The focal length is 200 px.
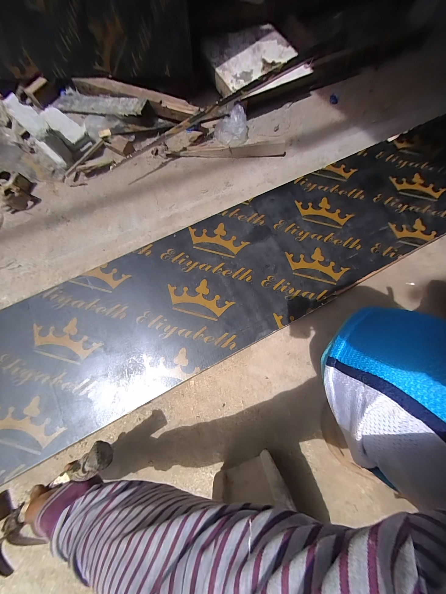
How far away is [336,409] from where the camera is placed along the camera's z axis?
9.33 inches

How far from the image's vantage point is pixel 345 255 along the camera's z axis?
1.867 feet

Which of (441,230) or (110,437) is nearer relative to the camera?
(110,437)

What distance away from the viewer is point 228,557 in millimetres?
150

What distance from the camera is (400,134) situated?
710 mm

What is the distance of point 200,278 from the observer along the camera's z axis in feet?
1.754

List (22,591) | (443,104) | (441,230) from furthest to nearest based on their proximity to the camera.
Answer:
(443,104), (441,230), (22,591)

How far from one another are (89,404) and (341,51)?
1.639 metres

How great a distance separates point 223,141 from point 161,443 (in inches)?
38.60

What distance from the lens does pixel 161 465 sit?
0.451m

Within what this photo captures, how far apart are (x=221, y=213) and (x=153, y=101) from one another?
20.88 inches

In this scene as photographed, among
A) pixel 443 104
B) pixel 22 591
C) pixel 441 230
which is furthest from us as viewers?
pixel 443 104

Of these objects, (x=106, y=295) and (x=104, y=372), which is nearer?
(x=104, y=372)

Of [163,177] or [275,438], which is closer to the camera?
[275,438]

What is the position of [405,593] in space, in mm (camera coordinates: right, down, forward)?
(80, 129, 89)

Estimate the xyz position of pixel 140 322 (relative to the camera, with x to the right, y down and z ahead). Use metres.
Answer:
(-0.200, 0.062, 0.496)

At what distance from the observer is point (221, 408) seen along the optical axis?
48.7cm

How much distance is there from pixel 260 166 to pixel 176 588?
942 mm

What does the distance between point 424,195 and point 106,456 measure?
104.7cm

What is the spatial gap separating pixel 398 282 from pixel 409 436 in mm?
585

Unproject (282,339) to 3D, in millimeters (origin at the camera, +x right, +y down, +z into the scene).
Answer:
(156, 113, 540)

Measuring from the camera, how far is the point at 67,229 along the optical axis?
63.6 cm
